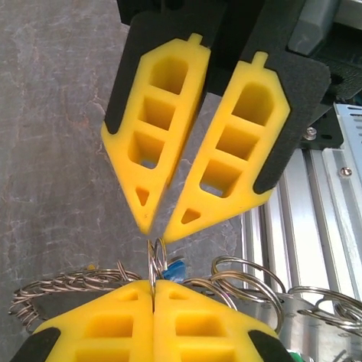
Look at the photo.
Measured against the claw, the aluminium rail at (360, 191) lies right.
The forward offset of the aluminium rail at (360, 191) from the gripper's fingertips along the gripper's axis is 0.180 metres.
